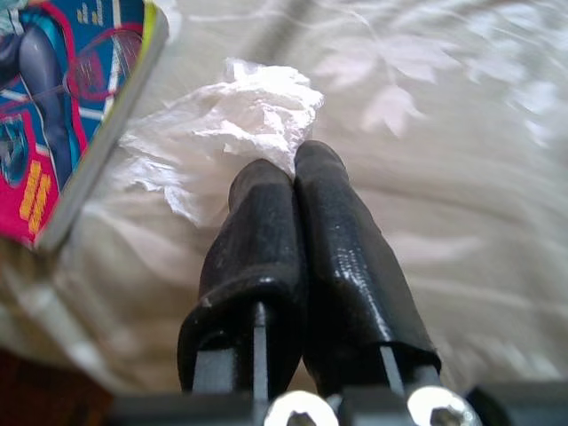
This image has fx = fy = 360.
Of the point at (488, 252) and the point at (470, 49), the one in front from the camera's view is the point at (488, 252).
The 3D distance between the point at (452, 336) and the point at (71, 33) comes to 250 millimetres.
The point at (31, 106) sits 188 millimetres from the camera.
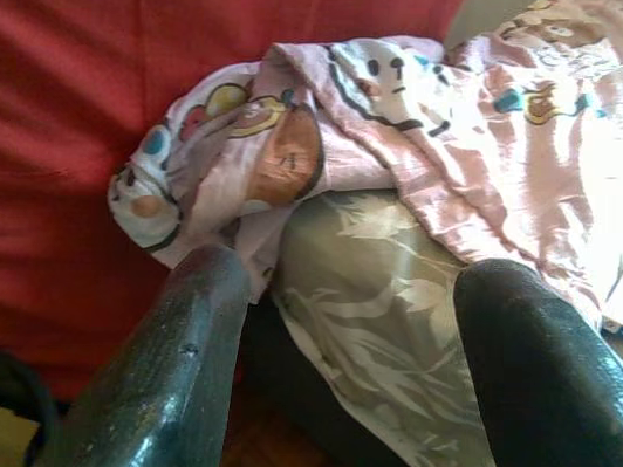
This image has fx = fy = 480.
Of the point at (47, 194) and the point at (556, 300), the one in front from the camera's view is the point at (556, 300).
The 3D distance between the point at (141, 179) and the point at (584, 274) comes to 445 millimetres.
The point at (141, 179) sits 513 millimetres from the camera.
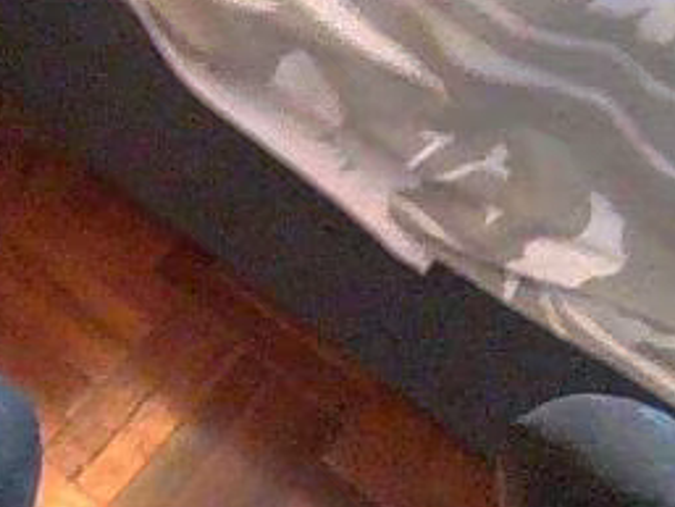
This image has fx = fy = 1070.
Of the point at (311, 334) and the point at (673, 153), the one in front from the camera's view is the point at (673, 153).
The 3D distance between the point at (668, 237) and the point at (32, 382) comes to 384 millimetres.
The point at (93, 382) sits 611 millimetres from the camera.
